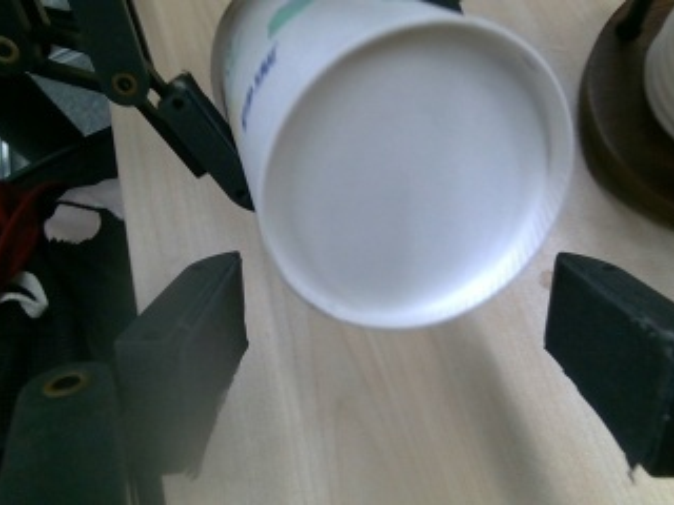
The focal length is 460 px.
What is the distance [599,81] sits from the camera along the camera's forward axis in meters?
0.154

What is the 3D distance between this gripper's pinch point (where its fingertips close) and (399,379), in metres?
0.056

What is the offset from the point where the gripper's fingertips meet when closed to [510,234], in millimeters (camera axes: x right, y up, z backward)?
(16, 9, 36)

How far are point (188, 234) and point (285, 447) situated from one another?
0.092 metres

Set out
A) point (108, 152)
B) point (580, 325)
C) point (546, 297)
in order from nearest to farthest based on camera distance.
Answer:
1. point (580, 325)
2. point (546, 297)
3. point (108, 152)

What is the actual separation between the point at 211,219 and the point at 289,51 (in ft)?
0.446

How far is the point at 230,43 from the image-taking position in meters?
0.088

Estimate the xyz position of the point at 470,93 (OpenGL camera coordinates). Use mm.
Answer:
(18, 21, -60)

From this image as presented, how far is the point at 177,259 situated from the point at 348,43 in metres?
0.152

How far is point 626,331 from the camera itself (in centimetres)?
8.5

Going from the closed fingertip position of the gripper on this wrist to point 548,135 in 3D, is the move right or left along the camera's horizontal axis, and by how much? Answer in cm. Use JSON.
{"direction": "right", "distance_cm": 1.7}

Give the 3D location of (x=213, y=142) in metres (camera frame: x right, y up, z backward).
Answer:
(-0.025, 0.022, -0.093)

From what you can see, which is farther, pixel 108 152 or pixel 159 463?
pixel 108 152

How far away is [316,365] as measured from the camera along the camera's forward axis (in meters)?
0.162

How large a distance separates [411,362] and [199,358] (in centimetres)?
8.7

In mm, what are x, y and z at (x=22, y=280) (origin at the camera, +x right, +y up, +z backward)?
(-176, -16, -262)

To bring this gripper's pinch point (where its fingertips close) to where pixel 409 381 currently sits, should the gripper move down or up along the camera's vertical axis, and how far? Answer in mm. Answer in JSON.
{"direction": "down", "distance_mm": 37}

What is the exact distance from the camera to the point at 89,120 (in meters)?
1.029

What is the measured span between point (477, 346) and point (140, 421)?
107 millimetres

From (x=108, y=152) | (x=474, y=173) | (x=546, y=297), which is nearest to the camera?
(x=474, y=173)

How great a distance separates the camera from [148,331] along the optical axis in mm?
81

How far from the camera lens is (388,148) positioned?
6.2 centimetres

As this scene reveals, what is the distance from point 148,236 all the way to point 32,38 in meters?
0.121

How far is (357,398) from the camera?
15.5 centimetres

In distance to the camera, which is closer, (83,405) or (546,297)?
(83,405)

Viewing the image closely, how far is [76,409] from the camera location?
0.070m

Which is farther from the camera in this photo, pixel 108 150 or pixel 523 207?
pixel 108 150
